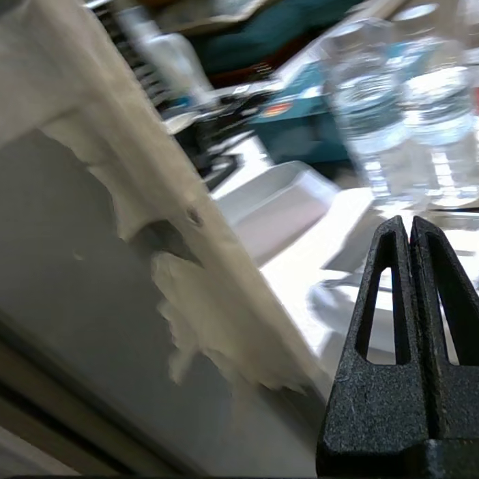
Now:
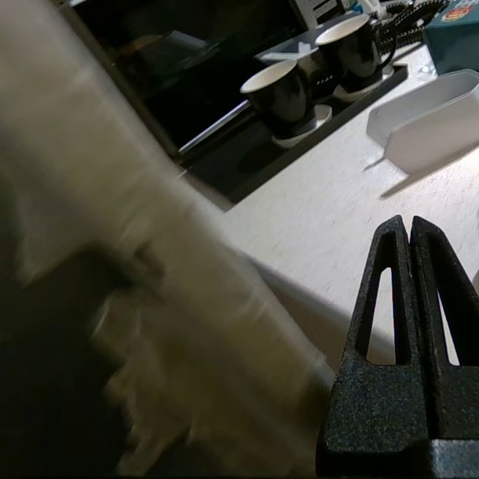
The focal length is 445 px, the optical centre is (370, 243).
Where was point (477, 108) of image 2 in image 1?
[303, 195]
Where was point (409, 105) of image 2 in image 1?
[243, 198]
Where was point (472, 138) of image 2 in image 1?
[306, 221]
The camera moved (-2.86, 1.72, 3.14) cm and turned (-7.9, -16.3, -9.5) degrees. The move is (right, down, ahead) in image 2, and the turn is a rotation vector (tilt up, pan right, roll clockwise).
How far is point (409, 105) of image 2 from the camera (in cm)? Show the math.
In image 1: (243, 198)
Lens distortion: small
With the camera's turn undone = (243, 198) rotated by (7.9, 16.3, 9.5) degrees = (385, 128)
Disparity in x = 385 - 409 = -24 px
Pixels from centre = 385 - 370 = 15 px
Depth = (focal length · move right - pixels from centre · move ahead) / disparity = (445 · (-2.86) - 15 · 3.14) / (-24) = (-1272.7 - 47.1) / (-24) = -1319.8 / (-24) = 55.0 cm
